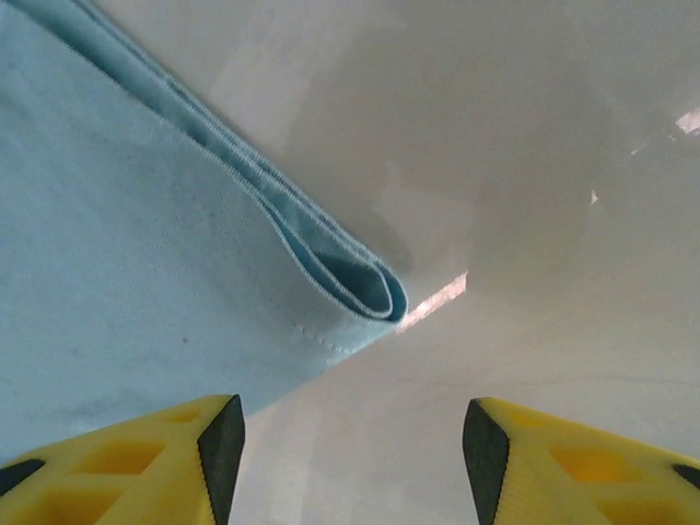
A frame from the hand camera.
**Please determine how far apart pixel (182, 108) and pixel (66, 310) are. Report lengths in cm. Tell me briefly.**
I get 9.1 centimeters.

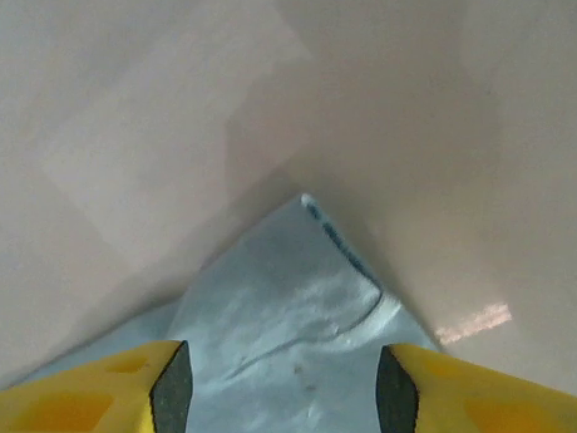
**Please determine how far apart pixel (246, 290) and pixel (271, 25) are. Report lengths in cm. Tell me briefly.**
I get 6.4 centimeters.

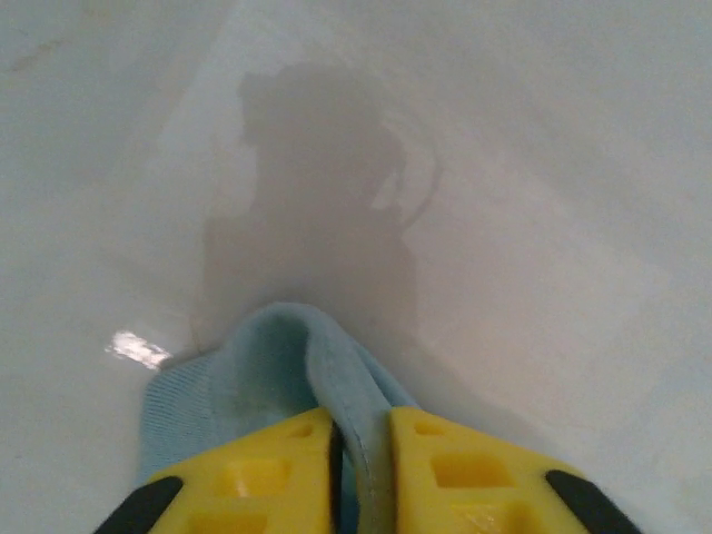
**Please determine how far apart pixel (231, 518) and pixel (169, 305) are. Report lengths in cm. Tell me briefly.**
I get 5.7 centimeters.

